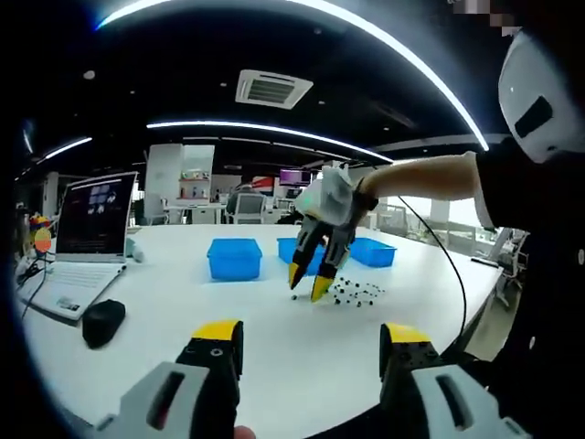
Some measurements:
Between pixel (354, 264) and pixel (444, 261), what's closest to the camera?
(A) pixel (444, 261)
(B) pixel (354, 264)
B
Tell me: pixel (471, 247) or pixel (328, 283), which is nearer the camera?
(A) pixel (328, 283)
(B) pixel (471, 247)
A
What is the distance between the camera and pixel (177, 142)?
(A) 3921 millimetres
(B) 5860 millimetres
A
Depth estimate for pixel (408, 283), please.
(A) 422 millimetres
(B) 882 millimetres
(C) 202 millimetres
A
